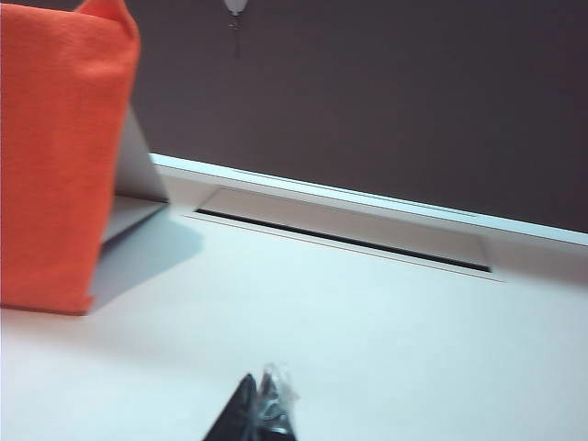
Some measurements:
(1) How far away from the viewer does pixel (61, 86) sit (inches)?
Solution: The depth is 13 inches.
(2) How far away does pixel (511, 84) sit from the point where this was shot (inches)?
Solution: Approximately 20 inches.
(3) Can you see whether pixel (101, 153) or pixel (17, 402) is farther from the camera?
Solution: The farther one is pixel (101, 153).
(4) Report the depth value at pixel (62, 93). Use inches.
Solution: It's about 13 inches away.
